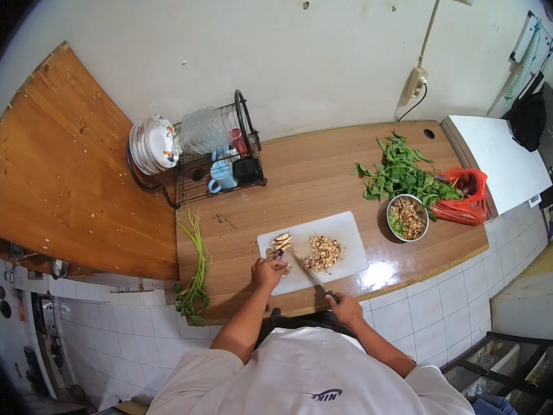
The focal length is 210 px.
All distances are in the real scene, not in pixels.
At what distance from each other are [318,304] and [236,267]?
1.080 feet

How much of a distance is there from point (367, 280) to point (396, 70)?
2.800 ft

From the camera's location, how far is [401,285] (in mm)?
653

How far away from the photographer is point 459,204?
60.8 cm

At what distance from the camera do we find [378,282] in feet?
2.187

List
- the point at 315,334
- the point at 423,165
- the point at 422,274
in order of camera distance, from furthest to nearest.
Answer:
the point at 423,165, the point at 422,274, the point at 315,334

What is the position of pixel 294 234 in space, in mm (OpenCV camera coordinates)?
(67, 98, 767)

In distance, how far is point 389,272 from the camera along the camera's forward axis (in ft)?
2.201

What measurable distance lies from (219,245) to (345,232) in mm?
483

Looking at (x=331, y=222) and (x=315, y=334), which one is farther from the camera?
(x=331, y=222)

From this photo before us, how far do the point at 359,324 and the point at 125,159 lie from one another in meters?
0.864

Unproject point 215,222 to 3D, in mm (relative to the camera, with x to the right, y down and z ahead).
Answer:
(-244, 59, 831)

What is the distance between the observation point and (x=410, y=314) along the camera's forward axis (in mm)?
1137

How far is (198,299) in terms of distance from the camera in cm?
72.8

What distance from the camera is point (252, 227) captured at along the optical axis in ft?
2.639

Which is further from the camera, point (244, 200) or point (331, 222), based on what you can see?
point (244, 200)

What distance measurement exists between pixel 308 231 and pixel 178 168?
0.683m

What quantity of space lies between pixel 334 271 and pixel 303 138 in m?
0.575

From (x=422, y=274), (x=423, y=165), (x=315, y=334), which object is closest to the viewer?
(x=315, y=334)

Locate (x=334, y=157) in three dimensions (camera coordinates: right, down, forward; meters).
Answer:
(0.238, -0.211, 0.845)

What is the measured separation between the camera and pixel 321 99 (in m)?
0.765

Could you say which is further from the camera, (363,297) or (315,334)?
(363,297)

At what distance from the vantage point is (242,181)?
34.29 inches
